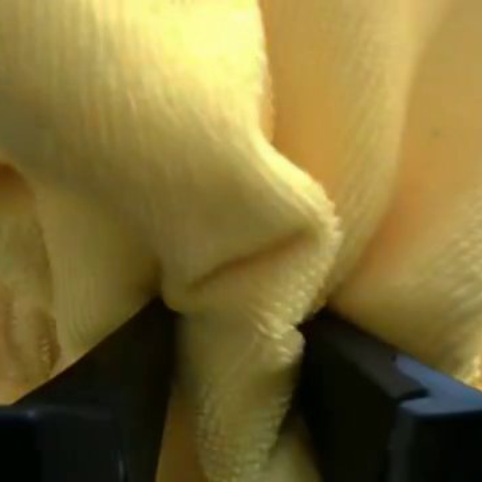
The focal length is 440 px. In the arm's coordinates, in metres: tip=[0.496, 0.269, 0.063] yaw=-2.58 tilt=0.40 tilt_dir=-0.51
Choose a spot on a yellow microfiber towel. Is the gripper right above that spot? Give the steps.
Yellow microfiber towel: pixel (267, 158)
Going straight down, the gripper lands at: (234, 316)
Gap right in the picture ≈ 0.009 m
Gap up in the picture ≈ 0.032 m
Picture right, in the arm's axes = (cos(yaw), sin(yaw)) = (cos(-2.58), sin(-2.58)) = (-0.846, -0.533)
Picture up, in the arm's axes = (-sin(yaw), cos(yaw)) = (0.533, -0.846)
Move = gap right · picture right + gap up · picture up = 0.009 · (-0.846, -0.533) + 0.032 · (0.533, -0.846) = (0.009, -0.032) m
Goal = tip + move = (0.496, 0.269) + (0.009, -0.032) = (0.505, 0.237) m
Length of the move = √(0.009² + (-0.032)²) = 0.033 m
Lined up (within 0.02 m)? 0.033 ≥ 0.02, so no
